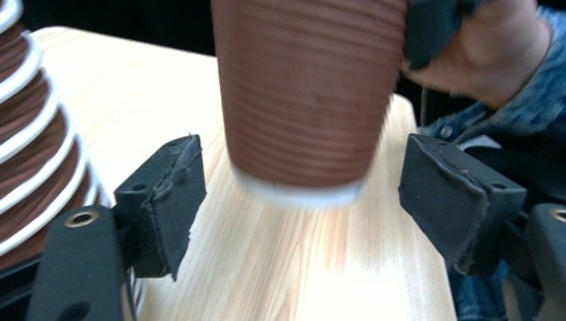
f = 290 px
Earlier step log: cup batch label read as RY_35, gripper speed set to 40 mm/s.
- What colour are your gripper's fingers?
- Your gripper's fingers are black.
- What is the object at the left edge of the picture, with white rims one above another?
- It is a stack of brown cups with white rims.
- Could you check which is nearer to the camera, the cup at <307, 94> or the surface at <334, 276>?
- the cup at <307, 94>
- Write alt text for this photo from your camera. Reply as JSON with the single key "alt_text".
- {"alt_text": "A brown cup seen between two black gripper fingers above a light wooden table, with a stack of white-rimmed brown cups at the left and a person's hand at the upper right."}
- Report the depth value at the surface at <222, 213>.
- 0.251 m
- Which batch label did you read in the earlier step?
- The batch label you read was RY_35.
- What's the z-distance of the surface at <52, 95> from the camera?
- 0.098 m
